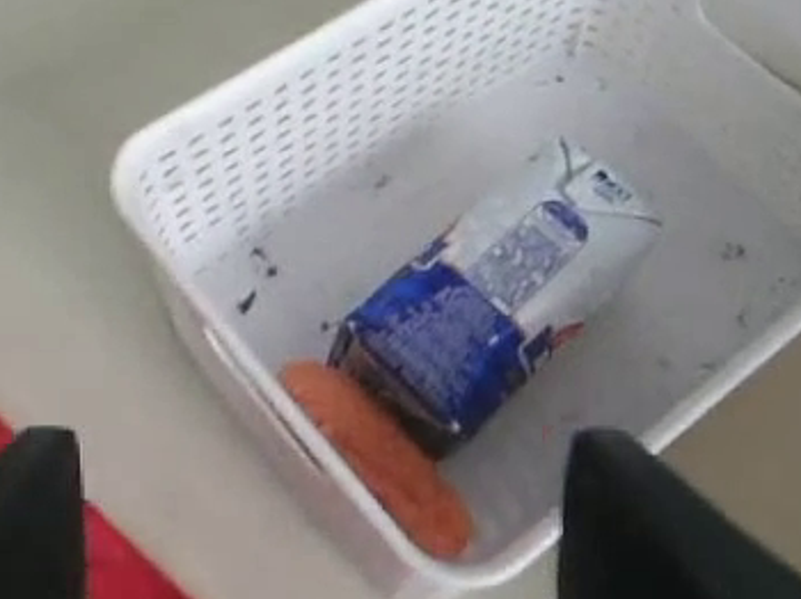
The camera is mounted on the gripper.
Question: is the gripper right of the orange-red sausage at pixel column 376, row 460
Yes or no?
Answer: No.

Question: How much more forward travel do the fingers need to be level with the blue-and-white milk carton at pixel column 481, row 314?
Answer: 18.5 centimetres.

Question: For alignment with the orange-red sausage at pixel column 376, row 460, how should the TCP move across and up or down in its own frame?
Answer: Right by 1.7 centimetres; down by 10.8 centimetres.

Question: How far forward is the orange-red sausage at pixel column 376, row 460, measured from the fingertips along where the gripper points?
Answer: 17.2 centimetres.

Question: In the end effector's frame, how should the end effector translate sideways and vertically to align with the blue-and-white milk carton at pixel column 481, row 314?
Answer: Right by 4.6 centimetres; down by 6.9 centimetres.

